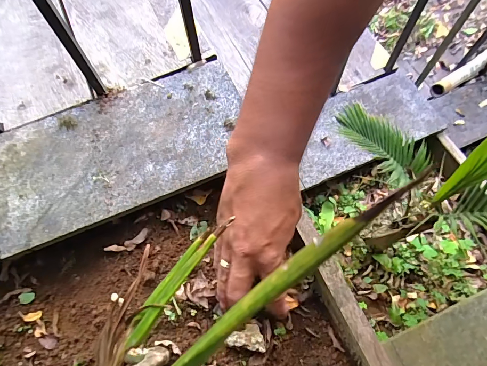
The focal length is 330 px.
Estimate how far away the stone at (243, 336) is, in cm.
35.7
